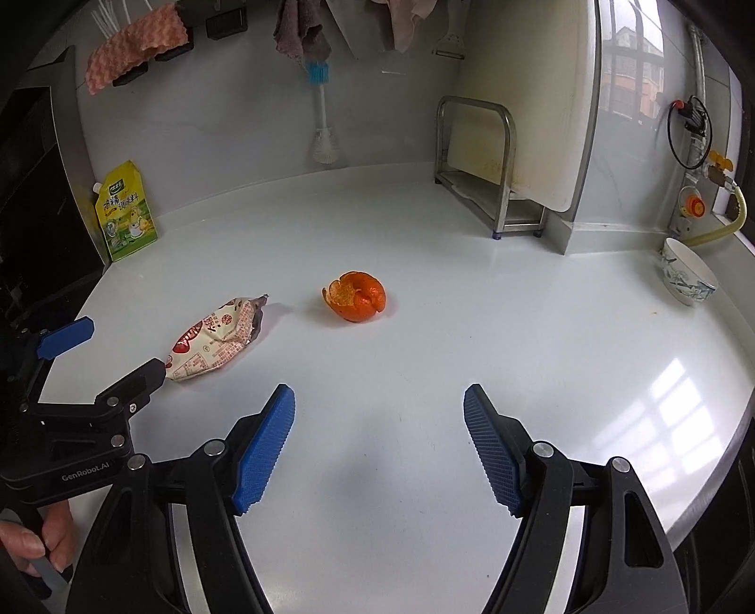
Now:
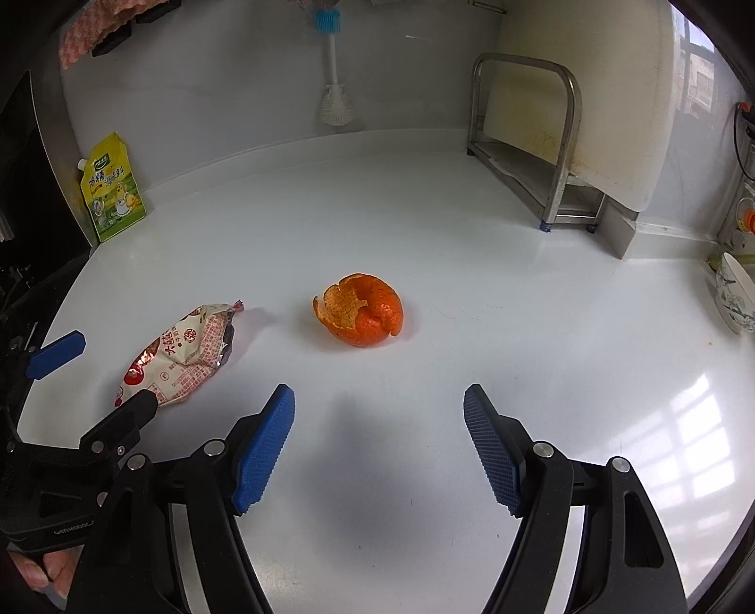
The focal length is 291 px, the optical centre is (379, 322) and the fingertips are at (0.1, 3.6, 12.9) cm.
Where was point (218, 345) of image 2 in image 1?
[249, 326]
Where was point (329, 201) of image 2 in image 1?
[324, 226]
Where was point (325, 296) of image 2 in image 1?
[330, 288]
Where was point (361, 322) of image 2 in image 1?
[357, 300]
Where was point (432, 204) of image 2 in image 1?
[405, 225]
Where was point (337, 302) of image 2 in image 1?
[338, 293]
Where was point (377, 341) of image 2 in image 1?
[368, 316]
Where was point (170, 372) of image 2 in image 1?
[210, 346]
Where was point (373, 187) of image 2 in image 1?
[359, 214]
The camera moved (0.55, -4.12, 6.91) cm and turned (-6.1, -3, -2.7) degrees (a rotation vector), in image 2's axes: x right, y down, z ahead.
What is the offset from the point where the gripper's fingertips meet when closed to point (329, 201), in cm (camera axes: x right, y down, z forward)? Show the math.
Same point in image 1: (324, 226)
Lens distortion: small
Without the rotation = (324, 226) rotated by (6.1, 3, 2.7) degrees = (343, 189)
Disparity in x = 343 - 329 = 14 px
Pixels from centre = 343 - 379 = -36 px
Depth = (focal length * move right - pixels from centre * move ahead) / disparity = (291 * 0.55 - (-36) * 6.91) / 14 = (160.05 - (-248.76)) / 14 = 408.81 / 14 = 29.2 cm
Right of the camera: about -5.4 cm
Down from the camera: about -13.0 cm
From the fingertips = (right, down, depth) - fingertips = (-5.4, -13.0, 29.2) - (0.1, 3.6, 12.9) = (-5.5, -16.6, 16.3) cm
Would closing now pinch that exact spot? no
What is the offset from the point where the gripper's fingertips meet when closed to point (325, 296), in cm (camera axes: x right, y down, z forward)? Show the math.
Same point in image 1: (330, 288)
Lens distortion: small
Without the rotation = (330, 288) rotated by (6.1, 3, 2.7) degrees = (347, 254)
Disparity in y = 254 - 296 = -42 px
Pixels from centre = 254 - 322 = -68 px
Depth = (focal length * move down - pixels from centre * move ahead) / disparity = (291 * (-4.12) - (-68) * 6.91) / (-42) = (-1198.92 - (-469.88)) / (-42) = -729.04 / (-42) = 17.4 cm
Right of the camera = (x - centre x) * depth / focal length = (325 - 379) * 17.4 / 291 = -3.2 cm
Down from the camera = (y - centre y) * depth / focal length = (296 - 322) * 17.4 / 291 = -1.6 cm
From the fingertips = (right, down, depth) - fingertips = (-3.2, -1.6, 17.4) - (0.1, 3.6, 12.9) = (-3.3, -5.2, 4.5) cm
Would closing now pinch that exact spot? no
